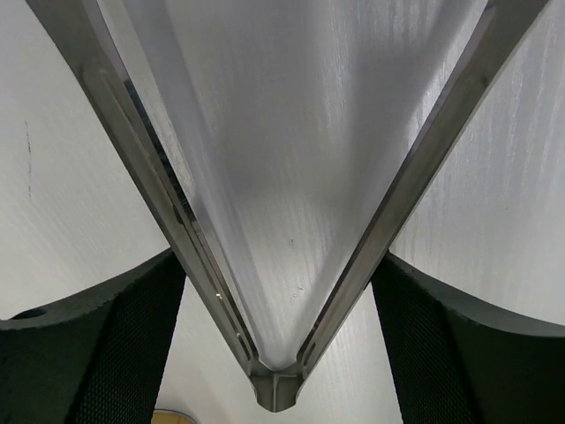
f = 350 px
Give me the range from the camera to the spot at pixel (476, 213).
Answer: 13.5 cm
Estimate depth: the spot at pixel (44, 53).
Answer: 11.2 cm
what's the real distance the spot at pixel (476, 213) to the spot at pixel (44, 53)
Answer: 16.4 cm
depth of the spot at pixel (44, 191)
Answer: 14.4 cm
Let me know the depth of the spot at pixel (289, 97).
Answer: 11.4 cm
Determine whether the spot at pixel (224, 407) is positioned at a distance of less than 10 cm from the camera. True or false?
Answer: false
